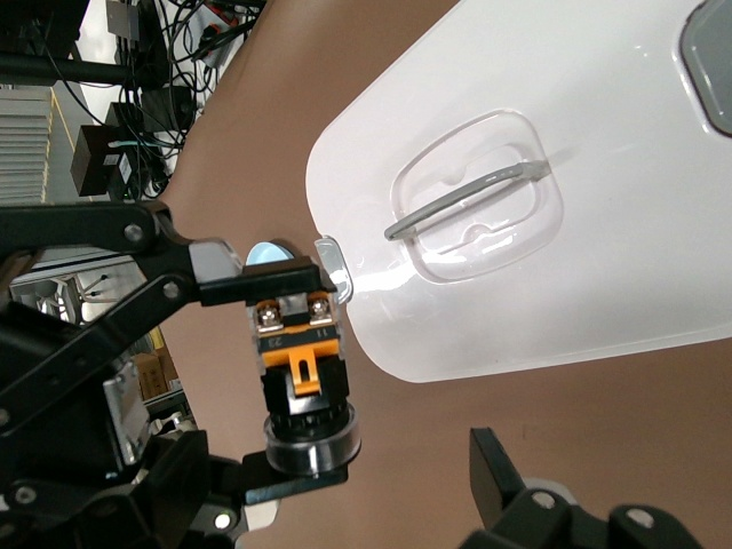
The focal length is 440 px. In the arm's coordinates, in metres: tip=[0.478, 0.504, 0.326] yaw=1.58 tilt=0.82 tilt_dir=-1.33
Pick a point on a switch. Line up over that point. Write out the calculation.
Switch: pixel (300, 366)
Spot straight below the gripper: (339, 437)
Offset right in the picture ≈ -0.005 m
Offset up in the picture ≈ 0.032 m
Picture right, in the arm's axes = (cos(yaw), sin(yaw)) = (cos(1.58), sin(1.58)) = (-0.009, 1.000)
Picture up, in the arm's axes = (-sin(yaw), cos(yaw)) = (-1.000, -0.009)
Move = offset right × picture right + offset up × picture up = -0.005 × (-0.009, 1.000) + 0.032 × (-1.000, -0.009) = (-0.032, -0.005) m
Goal = tip + move = (0.478, 0.504) + (-0.032, -0.005) = (0.446, 0.499) m
Distance to move = √((-0.032)² + (-0.005)²) = 0.032 m
Lined up before the move (within 0.02 m)? 0.032 ≥ 0.02, so no
